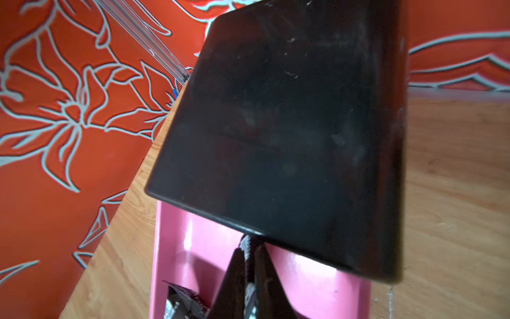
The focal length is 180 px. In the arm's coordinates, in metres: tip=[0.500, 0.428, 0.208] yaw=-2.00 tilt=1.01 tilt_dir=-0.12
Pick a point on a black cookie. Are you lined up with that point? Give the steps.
Black cookie: pixel (247, 243)
Where the gripper would land if it went straight down: (250, 257)
Error right in the picture ≈ -0.002 m
Error up in the picture ≈ 0.007 m
Picture right, in the arm's axes = (cos(yaw), sin(yaw)) = (cos(-2.00), sin(-2.00)) = (-0.416, -0.909)
Picture up, in the arm's axes = (-sin(yaw), cos(yaw)) = (0.909, -0.416)
Move = error right × picture right + error up × picture up = -0.002 × (-0.416, -0.909) + 0.007 × (0.909, -0.416) = (0.007, -0.001) m
New position = tip + move = (0.500, 0.428) + (0.007, -0.001) = (0.507, 0.427) m
Length of the move = √(0.007² + (-0.001)²) = 0.007 m
Lined up (within 0.02 m)? 0.007 < 0.02, so yes
